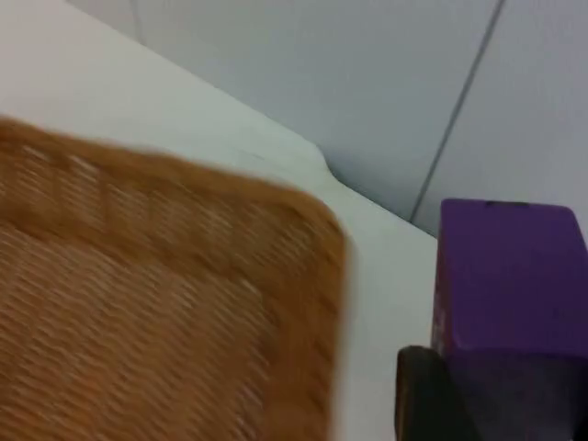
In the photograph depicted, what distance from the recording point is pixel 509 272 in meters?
0.124

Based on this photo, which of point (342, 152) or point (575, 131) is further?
point (342, 152)

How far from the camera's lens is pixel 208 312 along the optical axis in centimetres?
53.5

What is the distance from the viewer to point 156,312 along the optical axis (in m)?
0.533

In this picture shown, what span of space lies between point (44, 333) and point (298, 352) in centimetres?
23.3

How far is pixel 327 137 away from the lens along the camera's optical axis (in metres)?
0.633

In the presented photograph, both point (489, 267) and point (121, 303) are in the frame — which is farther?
point (121, 303)

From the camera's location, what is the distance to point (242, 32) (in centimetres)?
58.7

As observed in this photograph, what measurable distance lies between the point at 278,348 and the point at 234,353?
4.1cm

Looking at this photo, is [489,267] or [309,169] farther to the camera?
[309,169]

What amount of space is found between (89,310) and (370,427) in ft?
0.918

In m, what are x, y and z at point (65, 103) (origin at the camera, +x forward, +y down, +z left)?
(0.673, -0.159, 0.271)

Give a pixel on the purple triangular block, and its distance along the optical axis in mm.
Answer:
(510, 277), 123 mm

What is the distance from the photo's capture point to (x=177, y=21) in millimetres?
638

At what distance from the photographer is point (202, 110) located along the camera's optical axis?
68.4 cm

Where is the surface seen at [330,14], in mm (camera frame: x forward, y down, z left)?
(498, -197, -33)

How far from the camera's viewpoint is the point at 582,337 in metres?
0.111

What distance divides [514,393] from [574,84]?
367mm
